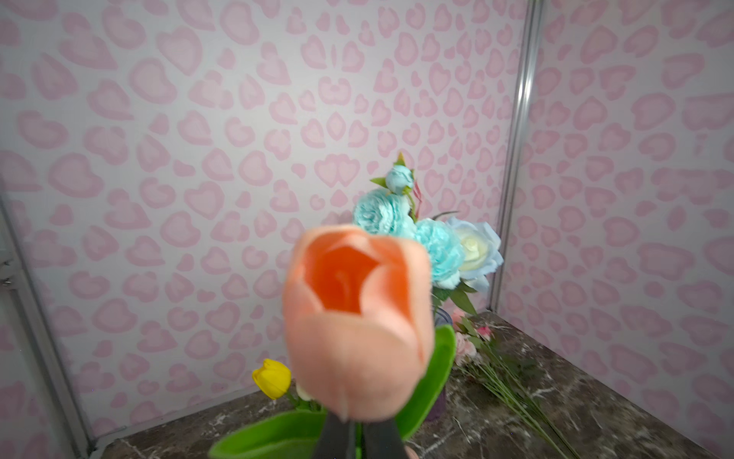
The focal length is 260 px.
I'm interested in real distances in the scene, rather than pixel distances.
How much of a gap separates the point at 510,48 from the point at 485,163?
12.38 inches

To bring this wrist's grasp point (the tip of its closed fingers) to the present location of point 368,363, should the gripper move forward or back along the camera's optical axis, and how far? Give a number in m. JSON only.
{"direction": "back", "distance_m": 0.026}

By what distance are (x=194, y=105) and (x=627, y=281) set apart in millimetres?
1055

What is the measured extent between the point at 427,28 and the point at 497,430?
89.8cm

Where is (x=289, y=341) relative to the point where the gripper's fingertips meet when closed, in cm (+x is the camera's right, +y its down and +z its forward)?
(-2.1, -1.9, -1.8)

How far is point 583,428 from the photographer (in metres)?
0.545

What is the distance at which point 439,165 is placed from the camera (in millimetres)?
768

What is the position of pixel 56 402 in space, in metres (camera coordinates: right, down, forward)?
(-0.575, 0.310, 0.487)

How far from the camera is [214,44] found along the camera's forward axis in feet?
1.615

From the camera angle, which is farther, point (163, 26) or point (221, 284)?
point (221, 284)

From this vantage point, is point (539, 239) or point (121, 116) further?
point (539, 239)

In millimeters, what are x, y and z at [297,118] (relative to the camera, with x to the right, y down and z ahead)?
(-139, -234, 584)

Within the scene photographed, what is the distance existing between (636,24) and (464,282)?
2.403ft

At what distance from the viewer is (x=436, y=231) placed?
0.274 metres

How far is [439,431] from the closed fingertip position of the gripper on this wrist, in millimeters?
596

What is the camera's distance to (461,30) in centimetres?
69.3

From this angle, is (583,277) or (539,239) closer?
(583,277)

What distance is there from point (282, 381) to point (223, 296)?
14.78 inches

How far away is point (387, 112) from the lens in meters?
0.667

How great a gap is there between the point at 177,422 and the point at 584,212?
1.117 m

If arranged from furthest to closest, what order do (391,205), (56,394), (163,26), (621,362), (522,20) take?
1. (522,20)
2. (621,362)
3. (56,394)
4. (163,26)
5. (391,205)

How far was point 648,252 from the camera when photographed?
594mm

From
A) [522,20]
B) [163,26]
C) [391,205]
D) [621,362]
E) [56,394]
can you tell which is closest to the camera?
[391,205]

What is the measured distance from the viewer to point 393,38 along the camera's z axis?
63.0cm

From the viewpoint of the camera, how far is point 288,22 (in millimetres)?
535

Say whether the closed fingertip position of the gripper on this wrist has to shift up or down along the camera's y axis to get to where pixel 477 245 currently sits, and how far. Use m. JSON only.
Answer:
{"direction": "up", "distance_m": 0.031}

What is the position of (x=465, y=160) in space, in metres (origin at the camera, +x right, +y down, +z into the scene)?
(0.331, -0.200, 0.799)
